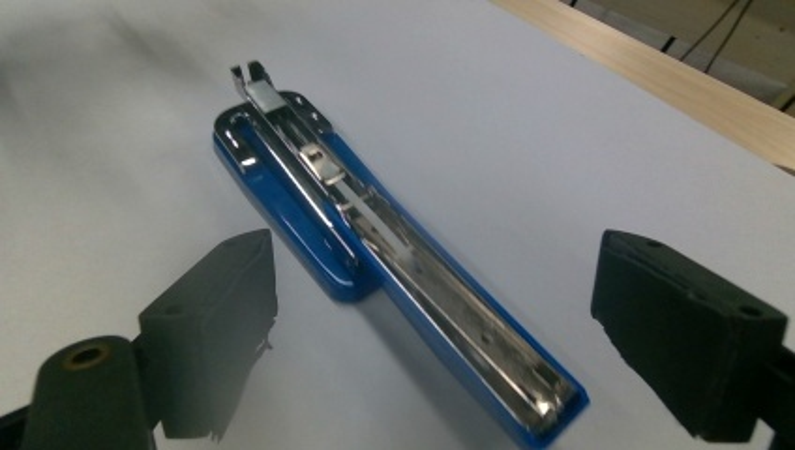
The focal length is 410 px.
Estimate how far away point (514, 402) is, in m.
0.118
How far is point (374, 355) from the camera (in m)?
0.160
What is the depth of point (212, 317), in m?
0.067
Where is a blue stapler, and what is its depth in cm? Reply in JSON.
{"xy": [366, 250], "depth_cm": 15.5}
